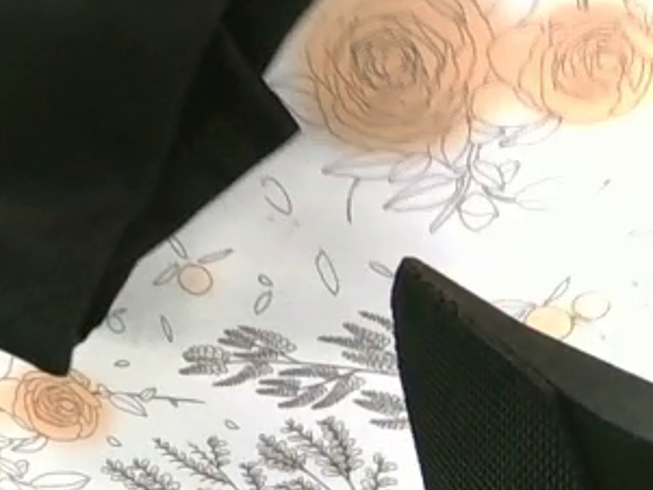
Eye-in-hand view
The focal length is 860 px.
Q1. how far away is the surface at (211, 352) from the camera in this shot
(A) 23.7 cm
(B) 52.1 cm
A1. (A) 23.7 cm

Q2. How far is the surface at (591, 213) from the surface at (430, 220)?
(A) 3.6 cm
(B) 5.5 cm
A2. (A) 3.6 cm

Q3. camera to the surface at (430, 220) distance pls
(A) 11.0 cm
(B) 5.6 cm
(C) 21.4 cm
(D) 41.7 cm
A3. (C) 21.4 cm

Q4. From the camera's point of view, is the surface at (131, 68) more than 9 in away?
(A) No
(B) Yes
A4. (A) No

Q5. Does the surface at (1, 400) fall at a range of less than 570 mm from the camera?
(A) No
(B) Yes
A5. (B) Yes

